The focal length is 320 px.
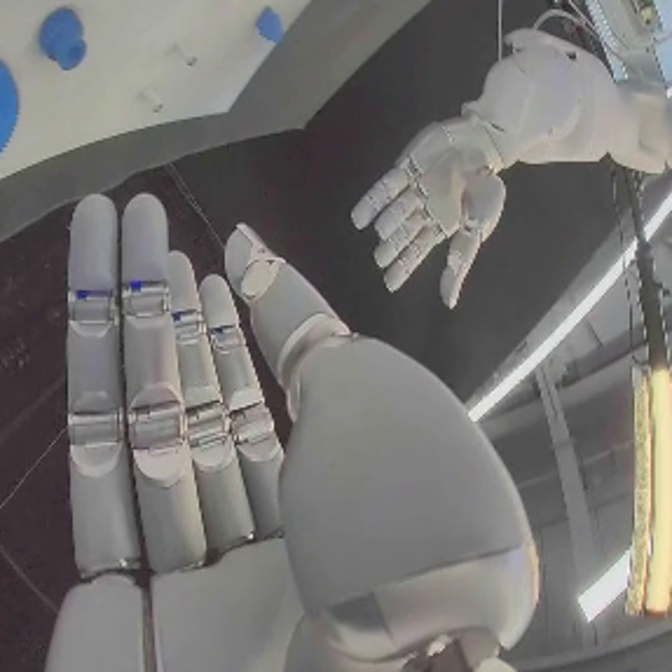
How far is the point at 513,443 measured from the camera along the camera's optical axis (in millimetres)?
2758

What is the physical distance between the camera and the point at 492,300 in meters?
1.218

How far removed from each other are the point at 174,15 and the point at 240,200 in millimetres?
748

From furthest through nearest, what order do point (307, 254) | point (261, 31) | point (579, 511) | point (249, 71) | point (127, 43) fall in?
1. point (579, 511)
2. point (307, 254)
3. point (249, 71)
4. point (261, 31)
5. point (127, 43)

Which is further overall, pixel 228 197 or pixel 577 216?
pixel 577 216

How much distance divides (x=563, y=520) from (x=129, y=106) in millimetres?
3227

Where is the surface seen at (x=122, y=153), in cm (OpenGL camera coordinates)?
(-19.7, 14.0, -23.6)

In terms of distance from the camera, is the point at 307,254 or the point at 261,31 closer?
the point at 261,31

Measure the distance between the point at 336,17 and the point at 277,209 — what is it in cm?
64.2

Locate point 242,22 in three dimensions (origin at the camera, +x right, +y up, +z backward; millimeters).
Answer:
(-79, 224, -220)

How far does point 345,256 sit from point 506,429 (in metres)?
2.680

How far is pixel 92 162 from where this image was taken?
20.5cm

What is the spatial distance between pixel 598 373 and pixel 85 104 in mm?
3717

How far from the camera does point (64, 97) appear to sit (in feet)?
0.419

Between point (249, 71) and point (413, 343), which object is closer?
point (249, 71)

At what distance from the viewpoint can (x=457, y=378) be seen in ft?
4.409

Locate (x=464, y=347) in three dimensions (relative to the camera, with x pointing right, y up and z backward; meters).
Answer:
(0.550, -0.038, -1.289)

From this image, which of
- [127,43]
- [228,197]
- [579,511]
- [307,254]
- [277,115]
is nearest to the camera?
[127,43]

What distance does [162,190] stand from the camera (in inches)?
26.63

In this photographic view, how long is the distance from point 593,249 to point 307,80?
1414 millimetres

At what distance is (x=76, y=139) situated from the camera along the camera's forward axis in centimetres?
16.5

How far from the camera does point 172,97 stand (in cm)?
23.3

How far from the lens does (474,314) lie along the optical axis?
1.232 m
